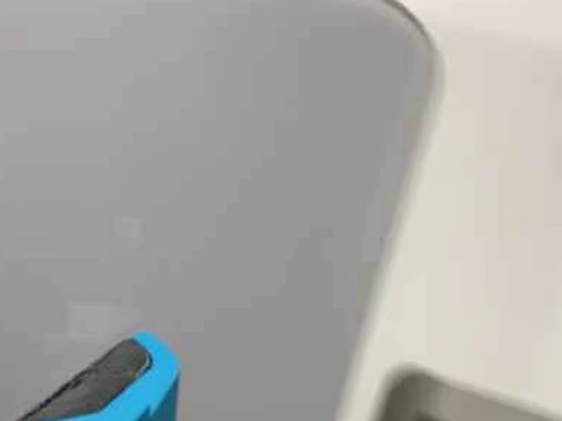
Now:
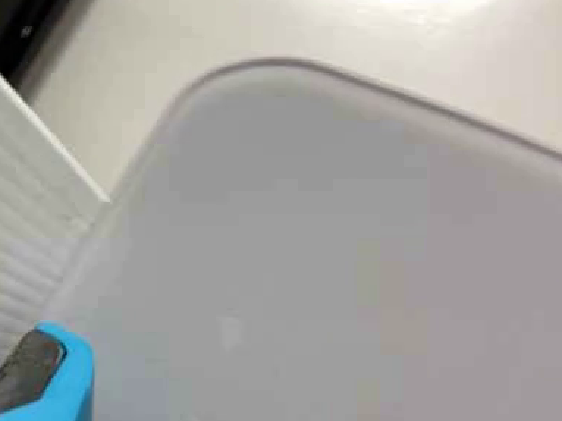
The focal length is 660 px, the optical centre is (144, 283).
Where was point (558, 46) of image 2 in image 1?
out of view
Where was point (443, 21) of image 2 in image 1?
out of view
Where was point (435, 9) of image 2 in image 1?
out of view
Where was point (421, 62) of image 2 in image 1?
out of view
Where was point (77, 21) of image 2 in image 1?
out of view
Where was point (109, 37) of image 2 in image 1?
out of view
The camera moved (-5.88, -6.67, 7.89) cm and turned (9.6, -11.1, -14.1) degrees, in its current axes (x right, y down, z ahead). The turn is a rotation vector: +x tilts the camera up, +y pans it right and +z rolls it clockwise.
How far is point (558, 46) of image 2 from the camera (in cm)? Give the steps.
In image 1: out of view, so can't triangulate
Estimated depth ≈ 59.1 cm
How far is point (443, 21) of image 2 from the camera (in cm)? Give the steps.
In image 1: out of view, so can't triangulate
Estimated depth ≈ 62.1 cm
